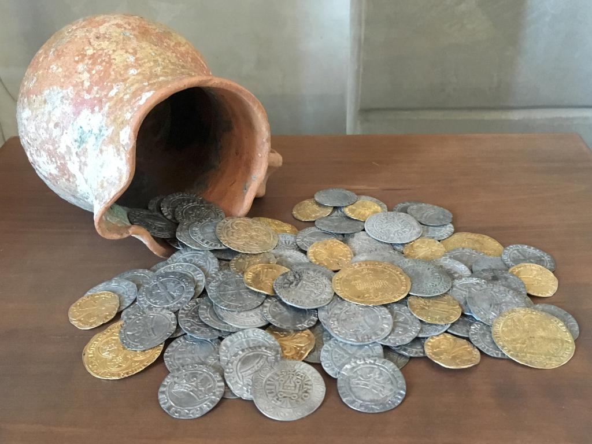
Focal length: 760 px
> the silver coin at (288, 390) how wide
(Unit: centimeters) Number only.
2.5
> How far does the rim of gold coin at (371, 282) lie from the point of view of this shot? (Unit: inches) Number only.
11.8
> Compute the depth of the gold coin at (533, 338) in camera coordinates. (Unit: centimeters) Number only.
28.0
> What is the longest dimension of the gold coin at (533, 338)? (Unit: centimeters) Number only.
3.2
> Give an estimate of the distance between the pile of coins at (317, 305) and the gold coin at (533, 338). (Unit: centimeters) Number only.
8.1
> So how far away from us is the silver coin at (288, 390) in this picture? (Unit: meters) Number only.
0.263
